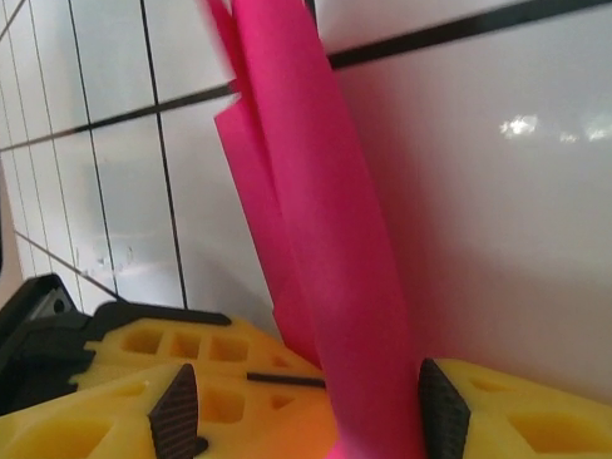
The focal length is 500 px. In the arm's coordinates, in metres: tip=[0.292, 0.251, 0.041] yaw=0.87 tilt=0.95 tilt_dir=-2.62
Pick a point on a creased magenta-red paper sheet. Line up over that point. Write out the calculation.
Creased magenta-red paper sheet: at (290, 142)
Spot straight below the gripper: (411, 342)
Gap right in the picture ≈ -0.005 m
Gap up in the picture ≈ 0.045 m
Picture right, in the arm's axes = (cos(yaw), sin(yaw)) = (cos(0.87), sin(0.87)) = (0.645, 0.764)
Picture up, in the arm's axes = (-sin(yaw), cos(yaw)) = (-0.764, 0.645)
Move = gap right × picture right + gap up × picture up = -0.005 × (0.645, 0.764) + 0.045 × (-0.764, 0.645) = (-0.038, 0.025) m
Target = tip + move = (0.292, 0.251) + (-0.038, 0.025) = (0.254, 0.276) m
Distance to move = √((-0.038)² + 0.025²) = 0.045 m
Lined up before the move (within 0.02 m)? 0.045 ≥ 0.02, so no
